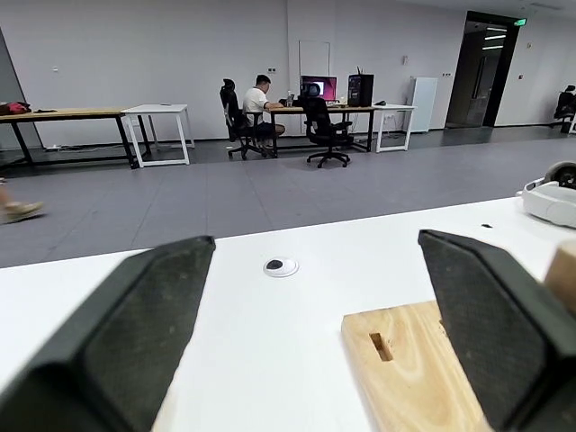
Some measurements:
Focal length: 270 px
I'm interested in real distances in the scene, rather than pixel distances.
[request] The point at [502, 316] to the point at [175, 310], how far?
[reply] 78 mm or so.
[request] The point at [421, 413] to the point at [400, 319], how far?
[reply] 106 mm or so.
[request] The point at [477, 220] to the point at [24, 267], how far?
[reply] 943 mm or so.
[request] Next: the point at [447, 355] or the point at [502, 316], which is closer to the camera?
[reply] The point at [502, 316], I think.
[request] How much extra distance from the camera does the point at [477, 220] have compared with the point at [421, 413]?
[reply] Roughly 454 mm farther from the camera.
